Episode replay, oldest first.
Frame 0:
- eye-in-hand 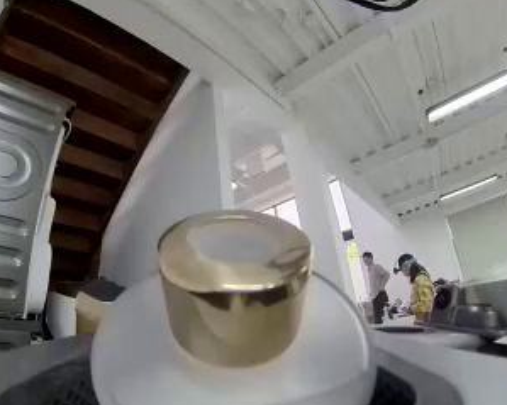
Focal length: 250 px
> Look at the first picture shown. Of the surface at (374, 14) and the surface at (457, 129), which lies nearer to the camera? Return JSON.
{"estimate": "surface at (374, 14)"}
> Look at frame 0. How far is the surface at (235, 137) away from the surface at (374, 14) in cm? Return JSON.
{"estimate_cm": 155}
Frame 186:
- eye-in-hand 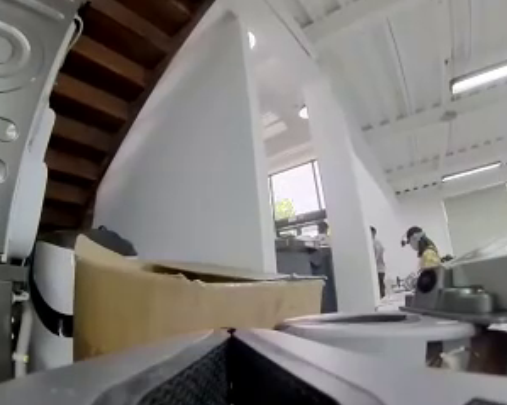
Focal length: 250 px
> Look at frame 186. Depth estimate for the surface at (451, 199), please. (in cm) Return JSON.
{"estimate_cm": 541}
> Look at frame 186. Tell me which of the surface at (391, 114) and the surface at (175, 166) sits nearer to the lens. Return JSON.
{"estimate": "surface at (175, 166)"}
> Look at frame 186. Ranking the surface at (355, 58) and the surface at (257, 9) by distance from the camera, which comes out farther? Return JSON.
{"estimate": "surface at (355, 58)"}
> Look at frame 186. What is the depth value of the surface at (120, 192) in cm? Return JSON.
{"estimate_cm": 180}
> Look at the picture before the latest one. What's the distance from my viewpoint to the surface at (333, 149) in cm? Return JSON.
{"estimate_cm": 307}
